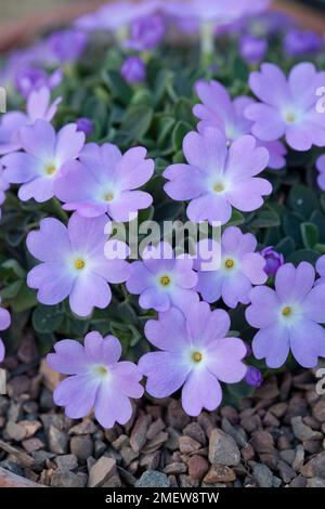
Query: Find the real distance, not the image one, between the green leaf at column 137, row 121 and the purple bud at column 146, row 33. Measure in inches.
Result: 1.9 in.
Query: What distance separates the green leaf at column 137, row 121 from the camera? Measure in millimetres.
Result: 307 mm.
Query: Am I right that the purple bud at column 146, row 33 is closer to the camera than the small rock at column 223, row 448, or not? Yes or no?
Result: No.
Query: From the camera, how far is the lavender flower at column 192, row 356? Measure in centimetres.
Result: 26.3 cm.
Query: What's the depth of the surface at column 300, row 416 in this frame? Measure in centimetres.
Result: 27.9 cm.
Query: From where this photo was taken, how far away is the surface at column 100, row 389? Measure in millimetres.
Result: 265 mm.
